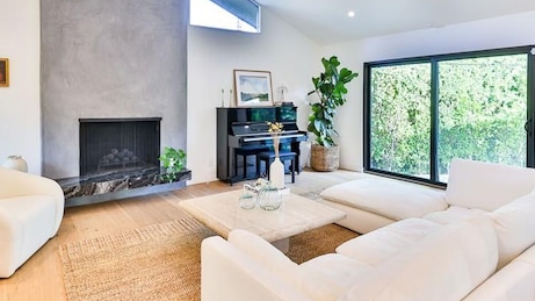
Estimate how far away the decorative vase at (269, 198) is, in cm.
274.9
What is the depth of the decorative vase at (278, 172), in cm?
310.4
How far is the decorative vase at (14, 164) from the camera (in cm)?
380.3
